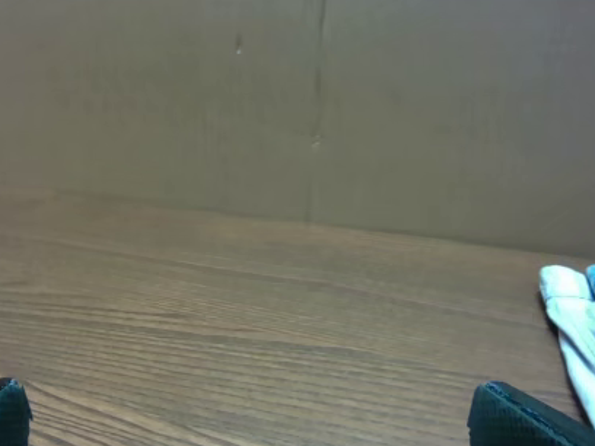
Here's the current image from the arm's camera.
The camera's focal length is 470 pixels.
Prompt: Is it point [589, 385] or point [82, 175] that's closer to the camera?
Response: Going with point [589, 385].

Prompt: how far away is point [430, 349] from the camera in this shot
Give it in cm.
Response: 41.5 centimeters or so.

Prompt: Which one is closer up, point [229, 16] or point [28, 287]?
Response: Point [28, 287], it seems.

